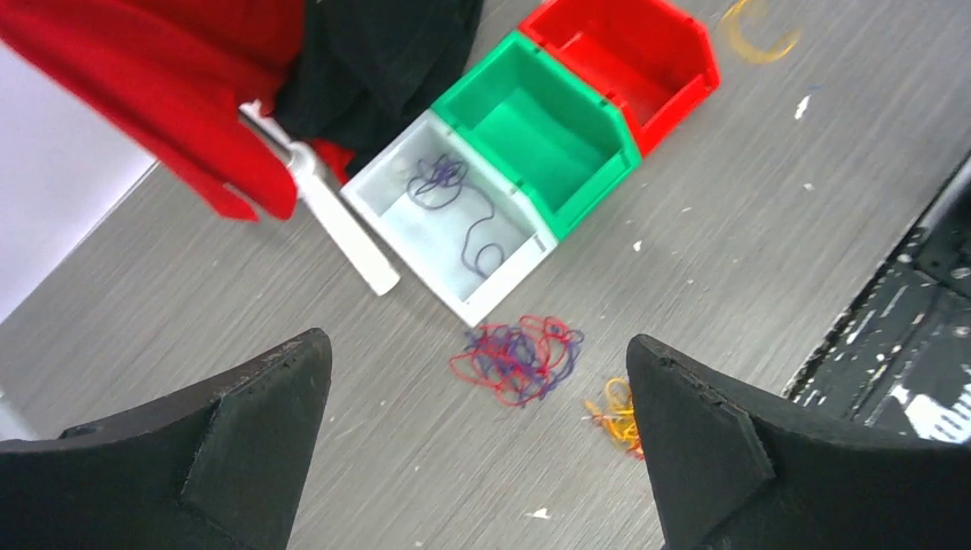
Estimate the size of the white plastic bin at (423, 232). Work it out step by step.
True size ≈ 18.5 cm
Edge pixels: (386, 147), (517, 283)
Apparent size = √((517 − 386)² + (283 − 147)²) = 189 px
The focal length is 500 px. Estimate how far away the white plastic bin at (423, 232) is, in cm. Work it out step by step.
Depth = focal length × true size ÷ apparent size = 500 × 18.5 ÷ 189 = 48.9 cm
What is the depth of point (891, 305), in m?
0.469
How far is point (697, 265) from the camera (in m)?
0.500
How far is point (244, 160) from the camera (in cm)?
39.7
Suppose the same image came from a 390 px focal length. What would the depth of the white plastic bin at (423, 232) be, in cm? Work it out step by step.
Depth = focal length × true size ÷ apparent size = 390 × 18.5 ÷ 189 = 38.2 cm
